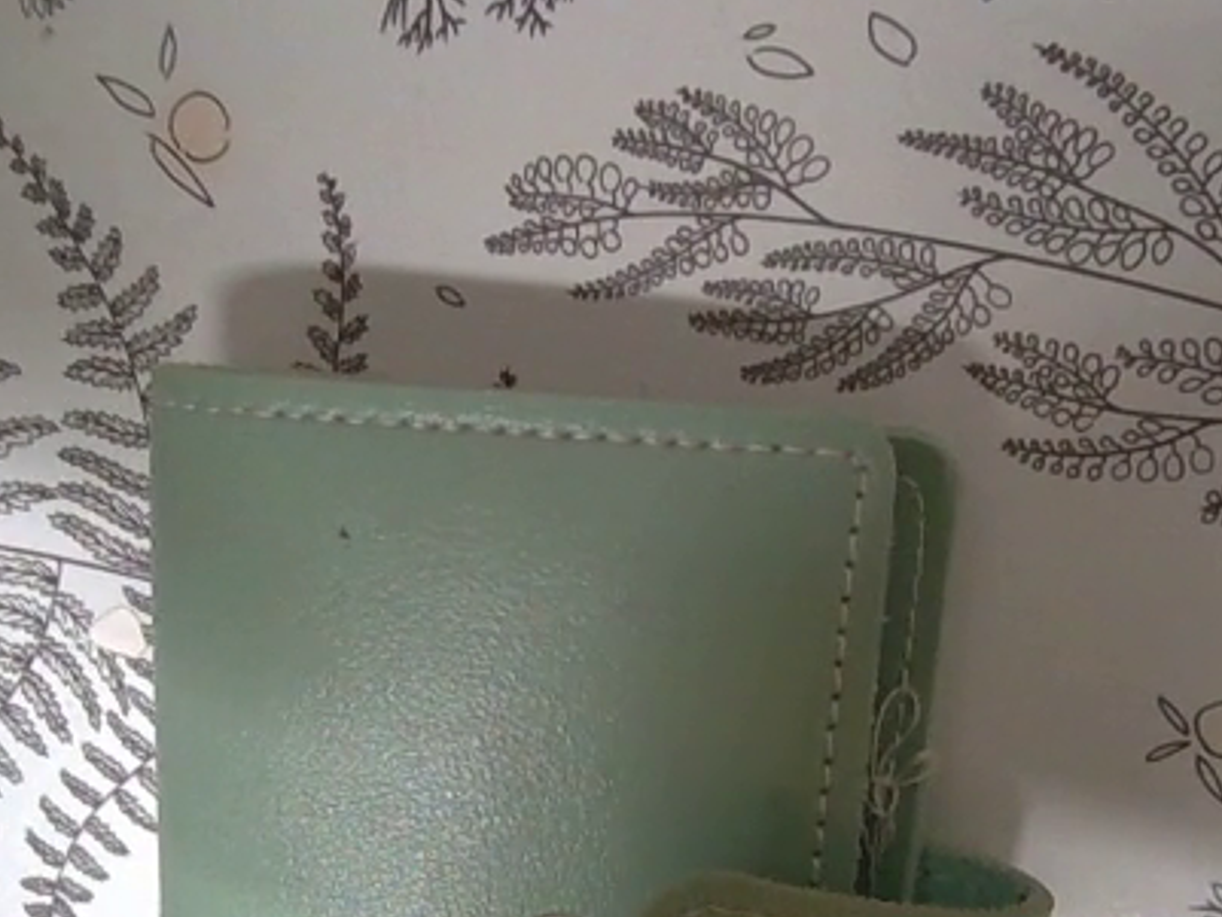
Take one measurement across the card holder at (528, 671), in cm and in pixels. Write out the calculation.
Real size ≈ 7.7 cm
Edge pixels: (161, 749), (925, 735)
Apparent size = √((925 − 161)² + (749 − 735)²) = 764 px
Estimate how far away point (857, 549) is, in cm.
10.2
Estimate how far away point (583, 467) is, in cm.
10.5
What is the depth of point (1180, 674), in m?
0.111
